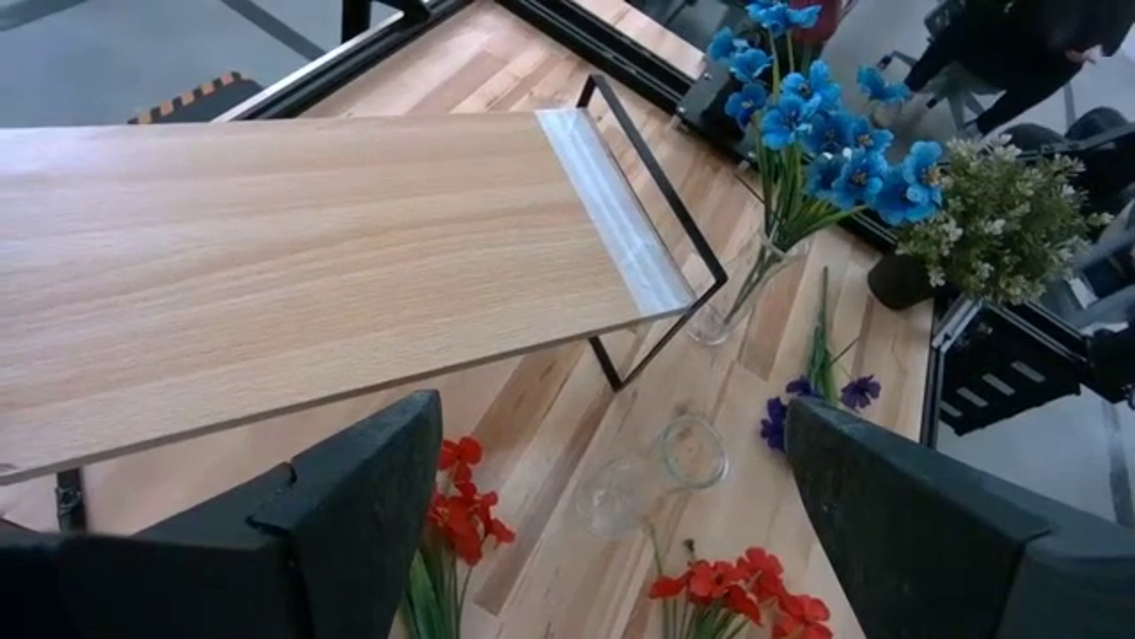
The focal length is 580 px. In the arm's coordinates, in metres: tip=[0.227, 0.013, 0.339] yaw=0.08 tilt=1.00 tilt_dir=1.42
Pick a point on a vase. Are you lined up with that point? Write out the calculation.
Vase: pixel (763, 260)
Spot straight below the gripper: (448, 600)
Gap right in the picture ~ 0.237 m
Gap up in the picture ~ 0.282 m
Picture right, in the arm's axes = (cos(yaw), sin(yaw)) = (cos(0.08), sin(0.08)) = (0.997, 0.080)
Picture up, in the arm's axes = (-sin(yaw), cos(yaw)) = (-0.080, 0.997)
Move = gap right * picture right + gap up * picture up = 0.237 * (0.997, 0.080) + 0.282 * (-0.080, 0.997) = (0.214, 0.300) m
Goal = tip + move = (0.227, 0.013) + (0.214, 0.300) = (0.441, 0.313) m
Distance to move = sqrt(0.214**2 + 0.300**2) = 0.369 m
Lined up (within 0.02 m)? 0.369 >= 0.02, so no
